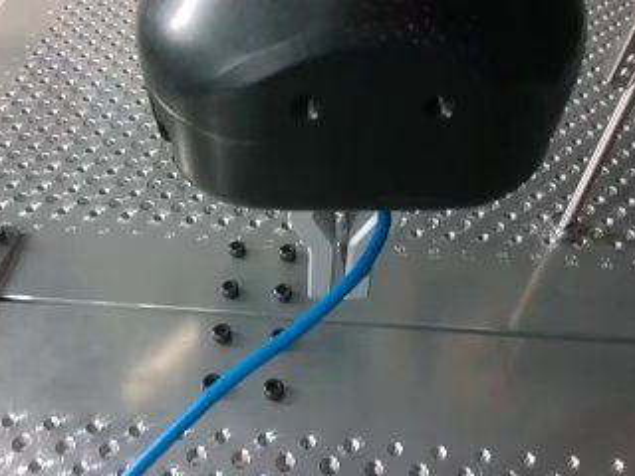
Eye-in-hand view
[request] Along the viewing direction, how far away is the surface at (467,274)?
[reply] 35.2 centimetres
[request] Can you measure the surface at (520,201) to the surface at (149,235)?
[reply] 23.6 centimetres
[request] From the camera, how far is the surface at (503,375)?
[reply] 30.6 centimetres
